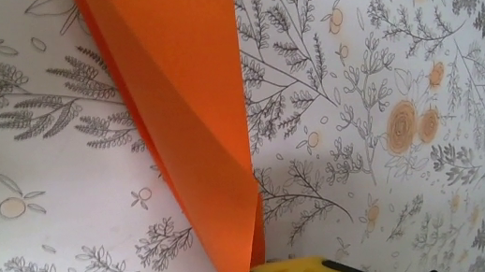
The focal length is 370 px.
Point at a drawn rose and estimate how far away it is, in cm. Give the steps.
Position in the image: (403, 118)
Opposite edges: (401, 101), (401, 153)
Apparent size = 153 − 101 = 52 px
True size ≈ 3.9 cm
Depth = focal length × true size ÷ apparent size = 370 × 3.9 ÷ 52 = 27.8 cm
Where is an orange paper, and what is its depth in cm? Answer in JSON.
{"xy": [162, 22], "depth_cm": 14.6}
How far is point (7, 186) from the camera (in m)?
0.13
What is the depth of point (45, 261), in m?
0.14
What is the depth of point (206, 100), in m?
0.16
